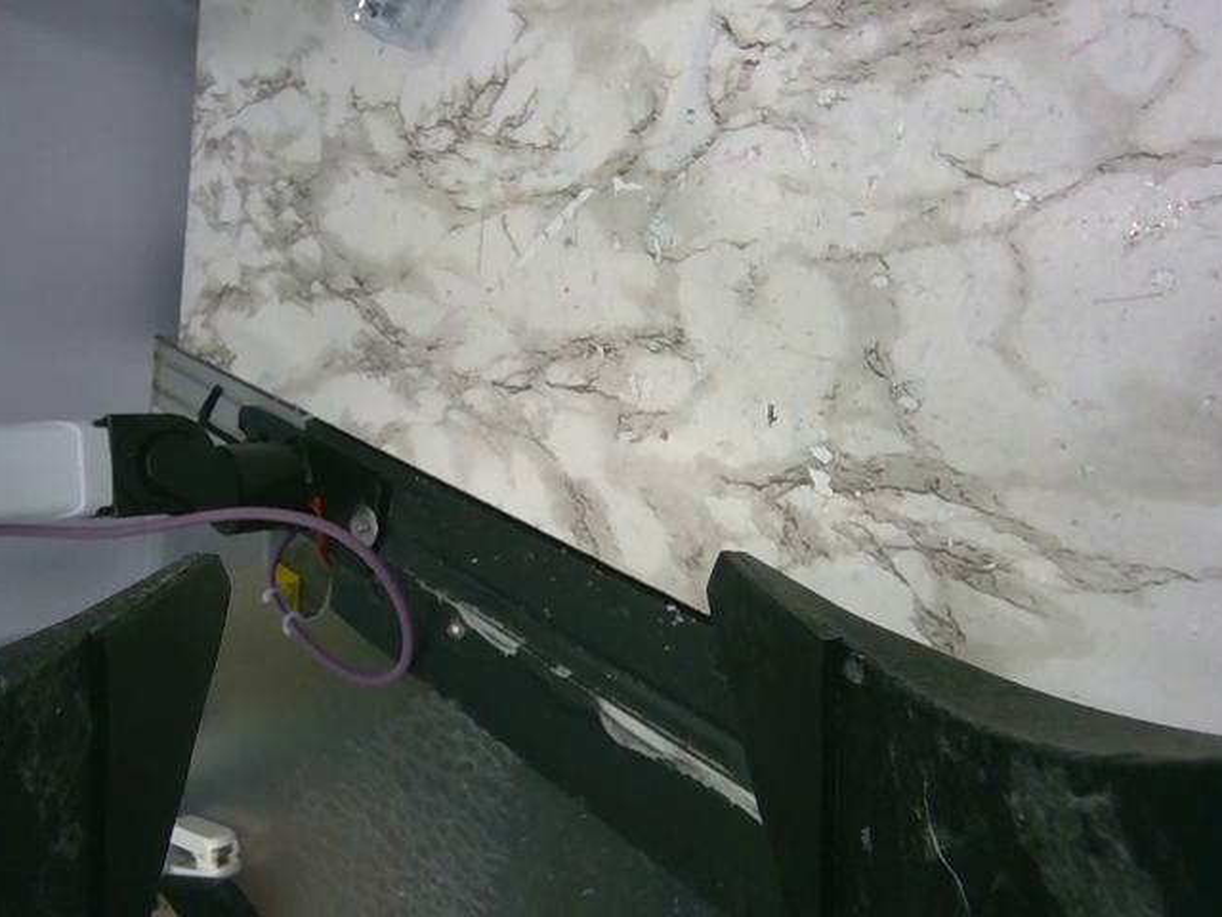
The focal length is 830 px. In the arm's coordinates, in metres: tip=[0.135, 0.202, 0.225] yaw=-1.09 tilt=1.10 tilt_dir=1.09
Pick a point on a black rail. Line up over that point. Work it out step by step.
Black rail: at (545, 612)
Going straight down, the gripper lands at: (929, 486)
Gap right in the picture: about -0.193 m
Gap up in the picture: about -0.078 m
Picture right, in the arm's axes = (cos(yaw), sin(yaw)) = (cos(-1.09), sin(-1.09)) = (0.462, -0.887)
Picture up, in the arm's axes = (-sin(yaw), cos(yaw)) = (0.887, 0.462)
Move = gap right * picture right + gap up * picture up = -0.193 * (0.462, -0.887) + (-0.078) * (0.887, 0.462) = (-0.158, 0.135) m
New position = tip + move = (0.135, 0.202) + (-0.158, 0.135) = (-0.023, 0.337) m
Distance to move = sqrt((-0.158)^2 + 0.135^2) = 0.208 m
Already lined up (within 0.02 m)? 0.208 >= 0.02, so no
